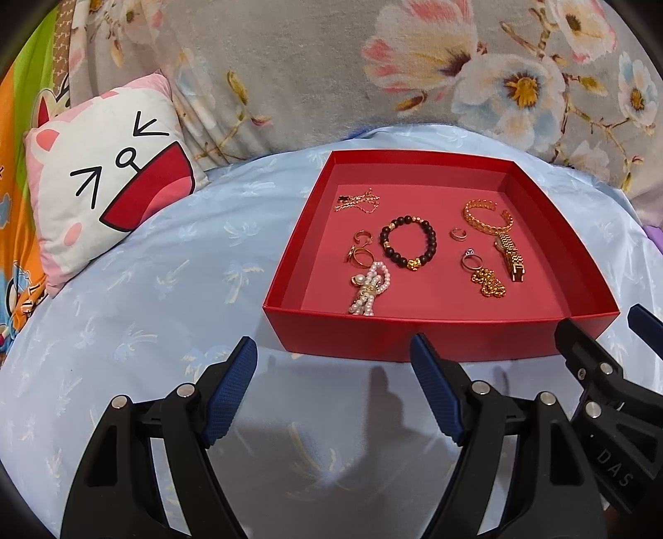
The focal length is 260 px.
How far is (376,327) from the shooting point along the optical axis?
0.396 feet

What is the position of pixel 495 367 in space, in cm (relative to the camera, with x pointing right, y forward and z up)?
(10.5, 13.0, -6.3)

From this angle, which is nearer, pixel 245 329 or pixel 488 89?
pixel 245 329

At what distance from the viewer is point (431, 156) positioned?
271 millimetres

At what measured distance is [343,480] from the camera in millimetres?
95

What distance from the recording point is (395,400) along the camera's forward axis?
12.8 centimetres

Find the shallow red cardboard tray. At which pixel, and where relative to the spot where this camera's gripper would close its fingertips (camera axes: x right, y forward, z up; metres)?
(387, 337), offset (0.029, -0.005, 0.000)

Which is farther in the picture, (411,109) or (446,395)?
(411,109)

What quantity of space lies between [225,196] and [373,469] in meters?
0.345

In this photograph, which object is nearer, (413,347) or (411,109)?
(413,347)

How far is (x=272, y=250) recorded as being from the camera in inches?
9.72

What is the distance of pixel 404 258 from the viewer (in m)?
0.204

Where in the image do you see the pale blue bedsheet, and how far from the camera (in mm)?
(145, 290), 218 mm

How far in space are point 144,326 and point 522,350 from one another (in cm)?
29.5

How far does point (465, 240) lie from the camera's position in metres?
0.221

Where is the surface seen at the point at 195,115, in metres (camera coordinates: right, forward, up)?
(-0.276, 0.395, 0.312)

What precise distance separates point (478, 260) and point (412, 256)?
0.063 metres

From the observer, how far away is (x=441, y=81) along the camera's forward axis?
28.1 centimetres

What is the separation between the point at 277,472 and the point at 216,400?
7.2cm
